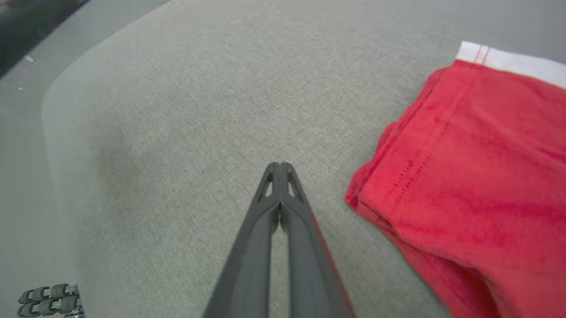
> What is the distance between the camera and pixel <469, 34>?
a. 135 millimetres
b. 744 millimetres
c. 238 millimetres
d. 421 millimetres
c
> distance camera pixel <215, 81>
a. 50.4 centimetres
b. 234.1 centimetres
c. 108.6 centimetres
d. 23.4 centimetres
d
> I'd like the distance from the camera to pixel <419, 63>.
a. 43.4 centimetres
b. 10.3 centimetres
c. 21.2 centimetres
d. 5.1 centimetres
c
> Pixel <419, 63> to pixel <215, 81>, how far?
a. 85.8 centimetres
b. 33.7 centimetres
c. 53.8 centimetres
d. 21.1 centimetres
d
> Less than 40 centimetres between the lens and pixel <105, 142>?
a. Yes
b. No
a
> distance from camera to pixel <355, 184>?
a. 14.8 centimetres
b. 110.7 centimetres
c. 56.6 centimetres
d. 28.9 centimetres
a
